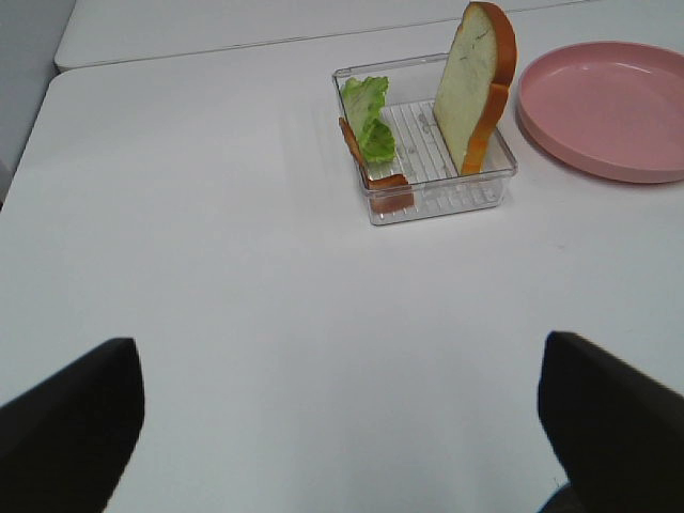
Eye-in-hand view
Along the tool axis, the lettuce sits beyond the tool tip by 17.0 inches.
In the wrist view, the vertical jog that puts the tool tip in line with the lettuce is 0.5 inches up.
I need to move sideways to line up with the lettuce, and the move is 1.1 inches right.
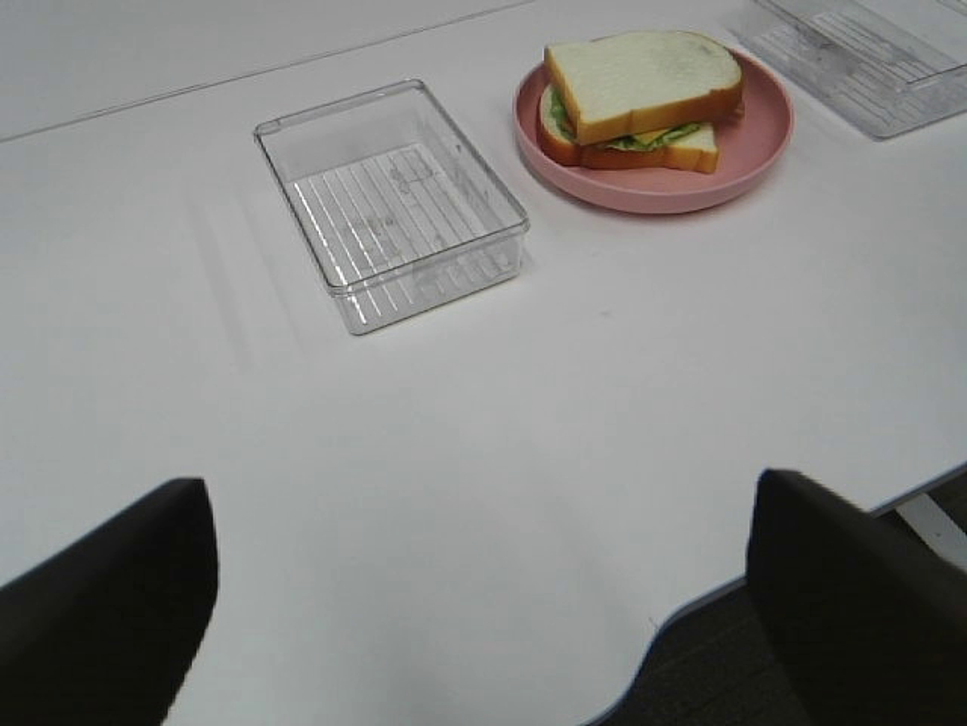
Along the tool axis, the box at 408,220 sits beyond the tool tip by 17.1 inches.
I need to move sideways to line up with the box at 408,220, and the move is 1.8 inches left.
